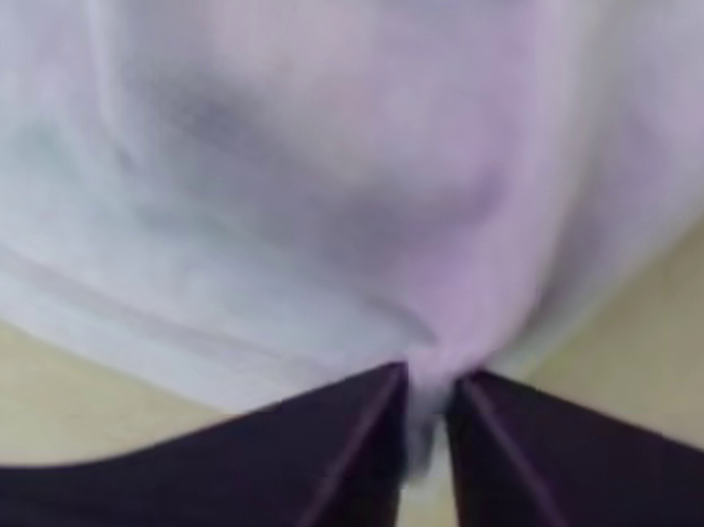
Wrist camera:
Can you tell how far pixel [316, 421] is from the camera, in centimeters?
It's roughly 7.6cm from the lens.

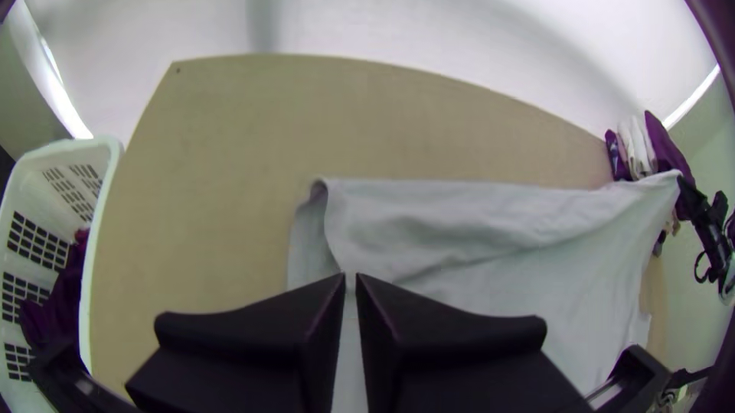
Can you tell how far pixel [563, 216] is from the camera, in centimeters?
It's roughly 26.0cm from the lens.

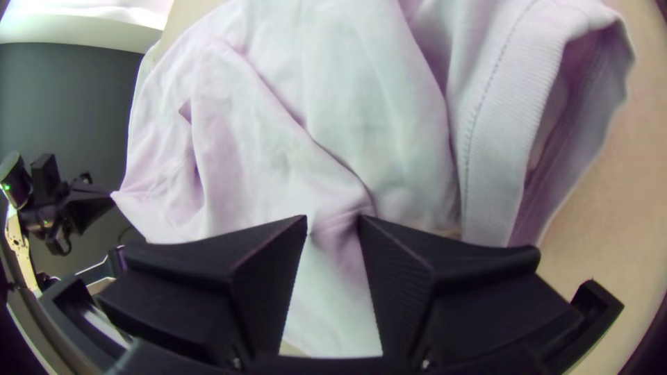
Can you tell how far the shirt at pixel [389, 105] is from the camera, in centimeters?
It's roughly 8.4cm from the lens.

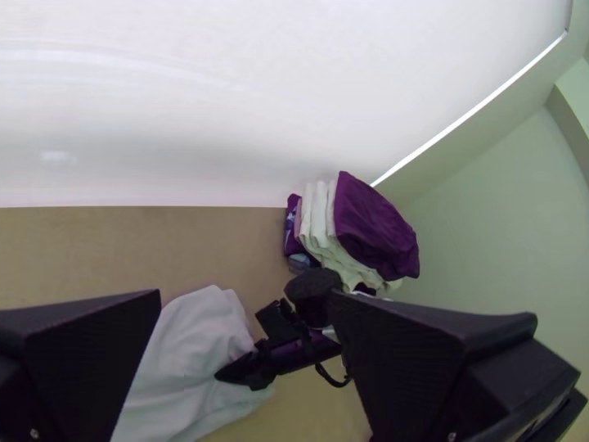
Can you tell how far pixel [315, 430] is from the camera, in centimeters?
It's roughly 45.7cm from the lens.

